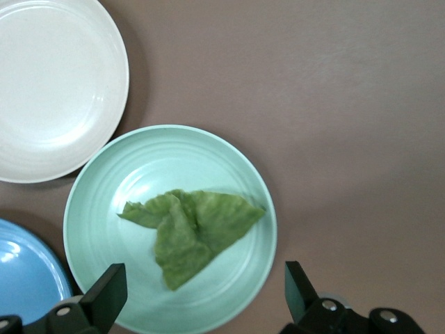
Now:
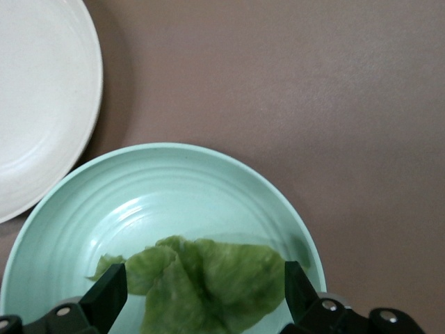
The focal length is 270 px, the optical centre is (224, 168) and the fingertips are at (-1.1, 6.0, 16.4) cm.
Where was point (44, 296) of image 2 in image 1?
[88, 227]
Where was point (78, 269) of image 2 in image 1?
[111, 210]
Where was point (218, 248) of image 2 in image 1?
[206, 195]
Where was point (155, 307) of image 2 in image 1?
[163, 234]
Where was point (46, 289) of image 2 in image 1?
[90, 223]
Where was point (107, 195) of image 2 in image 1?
[130, 160]
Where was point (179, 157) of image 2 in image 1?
[181, 135]
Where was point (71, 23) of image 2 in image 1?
[104, 36]
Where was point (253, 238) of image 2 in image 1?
[230, 191]
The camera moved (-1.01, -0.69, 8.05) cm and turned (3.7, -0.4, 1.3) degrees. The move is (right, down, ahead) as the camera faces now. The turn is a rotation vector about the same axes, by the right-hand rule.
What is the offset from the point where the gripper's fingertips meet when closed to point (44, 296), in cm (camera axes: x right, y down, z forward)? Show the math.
In image 1: (88, 227)
Lens distortion: small
Corrected for the turn = (88, 227) rotated by (-3.7, 0.4, -1.3) degrees = (90, 248)
Disparity in y = 248 - 296 = -48 px
Pixels from centre = 248 - 168 = 80 px
Depth = (focal length * move down - pixels from centre * move ahead) / disparity = (270 * (-0.69) - 80 * 8.05) / (-48) = (-186.3 - 644) / (-48) = -830.3 / (-48) = 17.3 cm
Right of the camera ≈ -11.6 cm
Down from the camera ≈ 8.4 cm
Offset = (right, down, depth) - fingertips = (-11.6, 8.4, 17.3) - (-1.1, 6.0, 16.4) = (-10.5, 2.4, 0.9) cm
Is that point where the fingertips would close? no
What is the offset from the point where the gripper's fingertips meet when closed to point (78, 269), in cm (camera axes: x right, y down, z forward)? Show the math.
In image 1: (111, 210)
Lens distortion: small
Corrected for the turn = (111, 210) rotated by (-3.7, 0.4, -1.3) degrees = (113, 230)
Disparity in y = 230 - 269 = -39 px
Pixels from centre = 230 - 168 = 62 px
Depth = (focal length * move down - pixels from centre * move ahead) / disparity = (270 * (-0.69) - 62 * 8.05) / (-39) = (-186.3 - 499.1) / (-39) = -685.4 / (-39) = 17.6 cm
Right of the camera = (x - centre x) * depth / focal length = (78 - 224) * 17.6 / 270 = -9.5 cm
Down from the camera = (y - centre y) * depth / focal length = (269 - 168) * 17.6 / 270 = 6.6 cm
Offset = (right, down, depth) - fingertips = (-9.5, 6.6, 17.6) - (-1.1, 6.0, 16.4) = (-8.4, 0.6, 1.2) cm
Is that point where the fingertips would close? no
